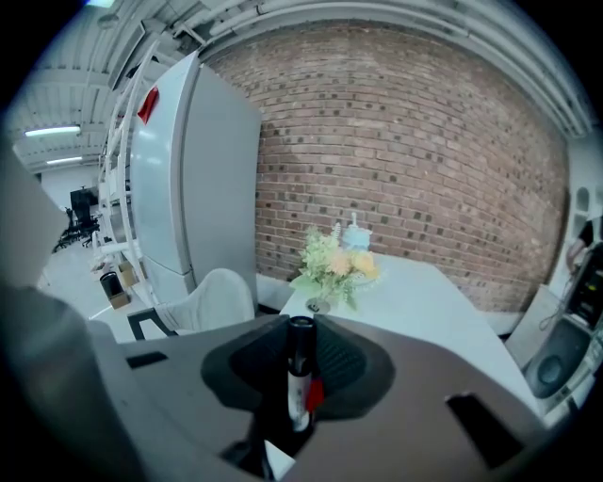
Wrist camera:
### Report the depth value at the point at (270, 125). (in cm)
75.8 cm

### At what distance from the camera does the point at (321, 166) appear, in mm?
760 mm

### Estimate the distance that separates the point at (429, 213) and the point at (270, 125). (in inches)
43.6 in

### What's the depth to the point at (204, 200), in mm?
499 mm

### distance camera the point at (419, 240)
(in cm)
71.2 cm

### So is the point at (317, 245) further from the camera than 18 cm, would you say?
Yep

